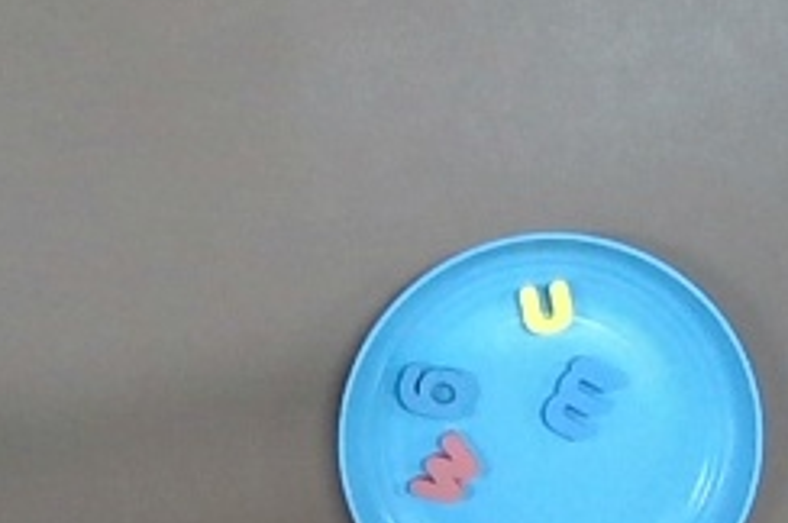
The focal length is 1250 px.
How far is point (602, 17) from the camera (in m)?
0.572
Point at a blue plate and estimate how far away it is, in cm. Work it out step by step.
Pixel: (550, 418)
Opposite edges: (340, 439), (760, 439)
Apparent span = 760 − 340 = 420 px
Physical span ≈ 19.6 cm
Depth = focal length × physical span / apparent span = 1250 × 19.6 / 420 = 58.3 cm
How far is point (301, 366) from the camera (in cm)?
60.2
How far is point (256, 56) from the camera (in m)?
0.577
